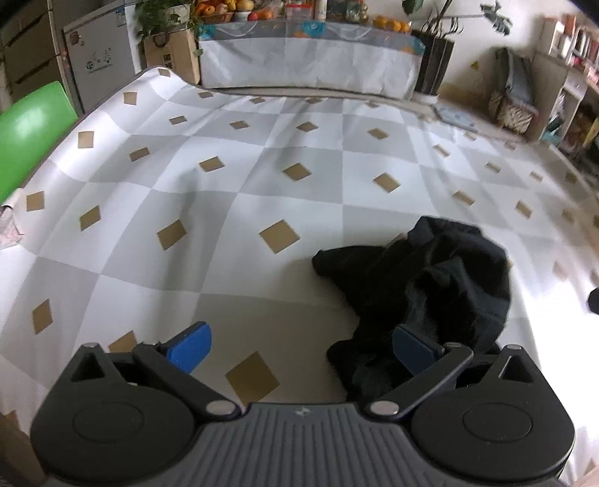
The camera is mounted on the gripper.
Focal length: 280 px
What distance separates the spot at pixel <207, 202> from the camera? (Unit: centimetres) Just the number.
41.8
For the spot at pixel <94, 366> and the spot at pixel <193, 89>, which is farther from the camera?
spot at pixel <193, 89>
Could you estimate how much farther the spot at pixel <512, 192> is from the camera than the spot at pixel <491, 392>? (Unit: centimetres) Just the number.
46.2
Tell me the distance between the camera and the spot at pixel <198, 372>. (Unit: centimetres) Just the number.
26.2
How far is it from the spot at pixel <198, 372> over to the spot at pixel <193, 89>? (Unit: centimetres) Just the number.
83.5
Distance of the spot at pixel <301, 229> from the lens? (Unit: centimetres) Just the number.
38.1
